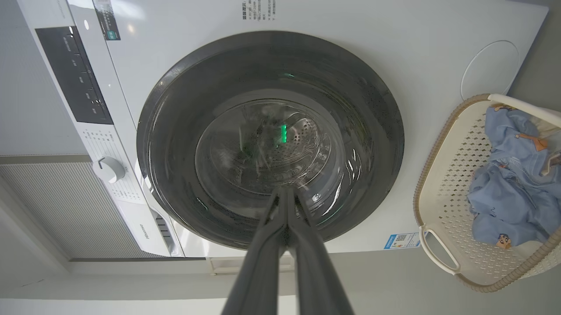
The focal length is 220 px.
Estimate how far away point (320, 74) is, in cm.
30.7
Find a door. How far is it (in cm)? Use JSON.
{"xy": [184, 131], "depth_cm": 36.3}
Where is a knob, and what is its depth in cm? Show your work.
Location: (108, 168)
Opposite edges: (98, 159), (120, 179)
Span in pixels = sqrt((120 - 98)^2 + (179 - 159)^2) = 30 px
Real span: about 5.4 cm
Depth = focal length * real span / span in pixels = 220 * 5.4 / 30 = 39.6 cm
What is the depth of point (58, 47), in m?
0.297
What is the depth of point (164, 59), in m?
0.315
